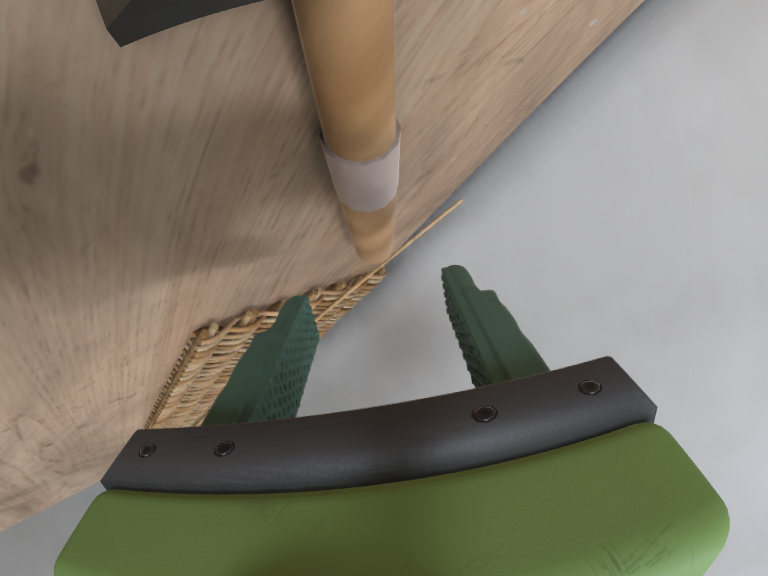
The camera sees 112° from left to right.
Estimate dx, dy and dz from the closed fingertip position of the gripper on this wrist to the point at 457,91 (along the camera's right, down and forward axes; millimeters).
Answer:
(44, -119, 16)

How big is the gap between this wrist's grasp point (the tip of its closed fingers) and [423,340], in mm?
307

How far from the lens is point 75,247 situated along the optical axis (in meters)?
0.112

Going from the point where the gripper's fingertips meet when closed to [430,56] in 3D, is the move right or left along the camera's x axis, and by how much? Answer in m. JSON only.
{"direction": "right", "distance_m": 0.024}

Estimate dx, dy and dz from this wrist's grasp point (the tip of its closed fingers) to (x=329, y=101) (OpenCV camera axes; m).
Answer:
(-0.014, -0.066, -0.072)

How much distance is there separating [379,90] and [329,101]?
0.016m

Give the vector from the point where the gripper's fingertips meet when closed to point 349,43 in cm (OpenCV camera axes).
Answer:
(-0.6, -7.0, -9.9)

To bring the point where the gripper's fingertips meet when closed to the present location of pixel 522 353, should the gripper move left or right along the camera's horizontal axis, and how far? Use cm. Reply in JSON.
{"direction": "right", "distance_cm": 3.9}

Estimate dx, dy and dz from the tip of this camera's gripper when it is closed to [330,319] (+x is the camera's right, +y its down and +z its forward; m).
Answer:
(-0.064, 0.031, 0.298)

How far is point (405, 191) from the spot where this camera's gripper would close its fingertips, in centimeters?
13.8

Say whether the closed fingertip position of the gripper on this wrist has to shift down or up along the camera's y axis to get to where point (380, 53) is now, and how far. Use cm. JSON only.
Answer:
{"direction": "up", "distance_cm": 7.2}

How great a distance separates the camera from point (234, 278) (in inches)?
9.10

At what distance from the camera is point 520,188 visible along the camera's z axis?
0.358 meters

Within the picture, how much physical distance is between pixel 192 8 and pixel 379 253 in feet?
0.764

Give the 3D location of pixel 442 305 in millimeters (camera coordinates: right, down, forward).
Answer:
(68, 20, 451)

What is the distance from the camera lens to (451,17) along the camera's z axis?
0.138 m

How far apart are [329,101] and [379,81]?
0.017 metres

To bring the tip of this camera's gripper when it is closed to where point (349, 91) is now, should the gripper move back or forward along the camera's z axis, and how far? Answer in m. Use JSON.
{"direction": "back", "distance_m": 0.079}

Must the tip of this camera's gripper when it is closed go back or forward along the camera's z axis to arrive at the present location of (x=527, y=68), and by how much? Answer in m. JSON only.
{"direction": "forward", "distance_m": 0.039}

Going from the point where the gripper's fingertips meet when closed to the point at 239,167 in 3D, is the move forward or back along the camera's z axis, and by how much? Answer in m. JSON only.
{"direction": "back", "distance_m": 0.040}
